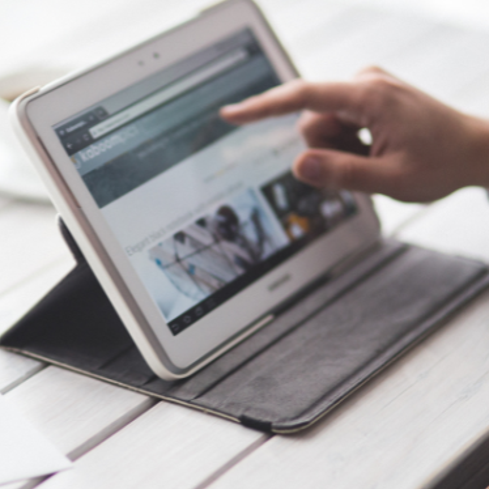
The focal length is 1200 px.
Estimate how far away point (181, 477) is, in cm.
59.1
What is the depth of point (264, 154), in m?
0.728
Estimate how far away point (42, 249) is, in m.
0.788
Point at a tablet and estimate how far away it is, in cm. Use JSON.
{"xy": [190, 187], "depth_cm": 68.9}
